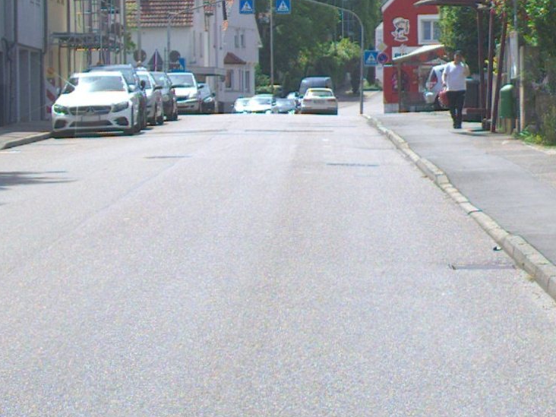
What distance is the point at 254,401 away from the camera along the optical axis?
11381mm

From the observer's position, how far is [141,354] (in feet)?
43.3

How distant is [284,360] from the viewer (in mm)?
12887

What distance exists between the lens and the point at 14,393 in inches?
460

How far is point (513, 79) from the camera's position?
5270 centimetres

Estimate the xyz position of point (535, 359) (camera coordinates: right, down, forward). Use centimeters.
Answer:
(128, 75, 1301)

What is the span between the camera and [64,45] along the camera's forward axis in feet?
253

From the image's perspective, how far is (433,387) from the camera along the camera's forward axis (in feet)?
39.2

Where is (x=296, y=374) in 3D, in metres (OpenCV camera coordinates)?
(0.09, 0.78, 12.41)

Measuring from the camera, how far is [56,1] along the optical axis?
73554 mm

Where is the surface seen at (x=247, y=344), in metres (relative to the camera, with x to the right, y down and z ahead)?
(-0.16, 0.71, 13.67)

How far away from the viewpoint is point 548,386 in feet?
39.4
